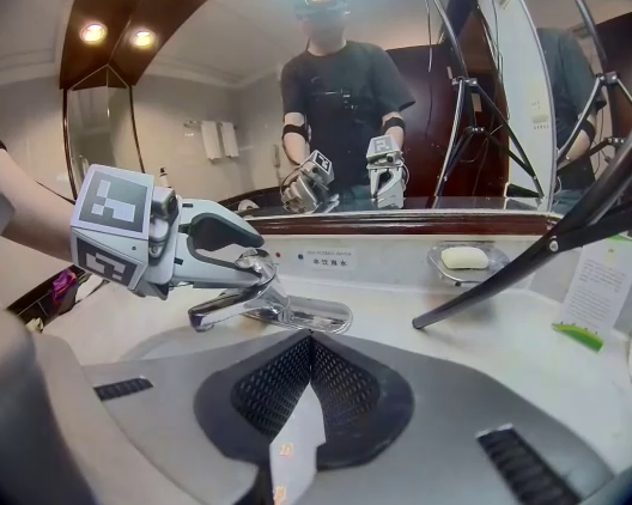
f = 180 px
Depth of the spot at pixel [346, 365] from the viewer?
Roughly 81 millimetres.

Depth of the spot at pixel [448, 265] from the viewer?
Roughly 193 millimetres.

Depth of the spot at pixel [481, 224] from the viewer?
Roughly 198 millimetres.

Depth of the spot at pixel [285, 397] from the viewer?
Roughly 86 millimetres.

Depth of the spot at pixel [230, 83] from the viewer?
Roughly 1324 millimetres.

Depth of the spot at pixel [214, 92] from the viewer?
Roughly 1245 millimetres.

